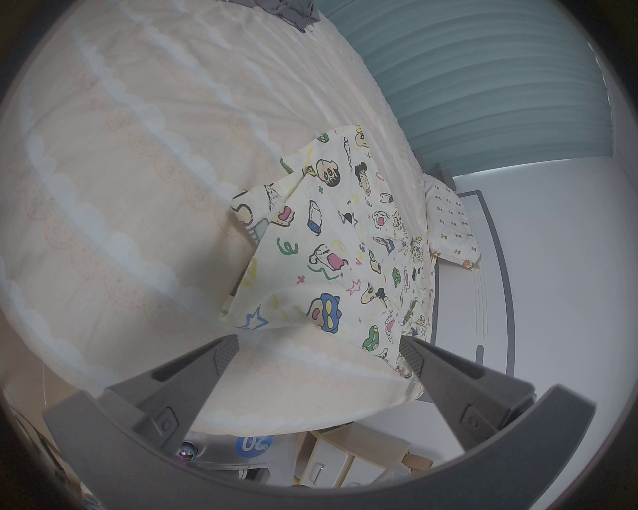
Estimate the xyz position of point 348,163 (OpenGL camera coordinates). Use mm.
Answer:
(47, 139, -240)

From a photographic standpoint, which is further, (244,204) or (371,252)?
(371,252)

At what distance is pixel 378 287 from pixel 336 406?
17.8 cm

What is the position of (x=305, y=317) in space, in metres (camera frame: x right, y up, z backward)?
(-0.011, -0.054, -0.145)

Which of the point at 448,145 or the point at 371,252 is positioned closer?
the point at 371,252

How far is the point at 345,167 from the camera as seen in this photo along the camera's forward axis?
0.233 meters

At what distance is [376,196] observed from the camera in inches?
12.70

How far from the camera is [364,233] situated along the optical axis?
11.00 inches

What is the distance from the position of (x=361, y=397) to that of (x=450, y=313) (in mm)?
878

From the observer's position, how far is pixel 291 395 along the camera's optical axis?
0.139 metres

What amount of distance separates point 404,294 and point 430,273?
24.16 inches

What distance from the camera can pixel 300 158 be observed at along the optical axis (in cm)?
17.7

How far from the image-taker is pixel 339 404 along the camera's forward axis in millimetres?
190

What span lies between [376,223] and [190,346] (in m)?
0.317

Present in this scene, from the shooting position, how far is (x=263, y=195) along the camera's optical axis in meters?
0.121

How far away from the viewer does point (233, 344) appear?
85 millimetres

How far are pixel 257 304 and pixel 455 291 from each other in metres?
1.125

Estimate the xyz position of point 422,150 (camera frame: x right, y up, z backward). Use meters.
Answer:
(0.952, 0.957, -1.269)

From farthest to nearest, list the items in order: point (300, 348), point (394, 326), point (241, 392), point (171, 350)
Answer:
point (394, 326) > point (300, 348) > point (241, 392) > point (171, 350)

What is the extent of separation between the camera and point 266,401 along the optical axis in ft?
0.394

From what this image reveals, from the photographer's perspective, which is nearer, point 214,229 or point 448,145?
point 214,229

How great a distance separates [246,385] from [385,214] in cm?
34.7

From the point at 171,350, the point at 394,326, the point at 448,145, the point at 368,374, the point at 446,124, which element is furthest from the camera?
the point at 448,145
